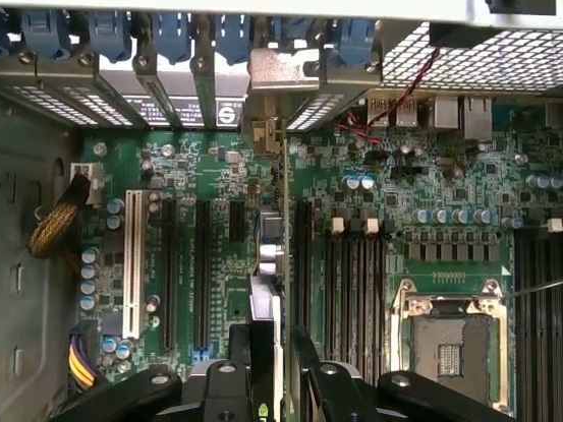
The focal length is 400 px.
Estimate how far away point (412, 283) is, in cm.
25.2
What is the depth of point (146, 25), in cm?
13.5
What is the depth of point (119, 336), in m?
0.241
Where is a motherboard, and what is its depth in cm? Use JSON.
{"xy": [407, 219], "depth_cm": 25.4}
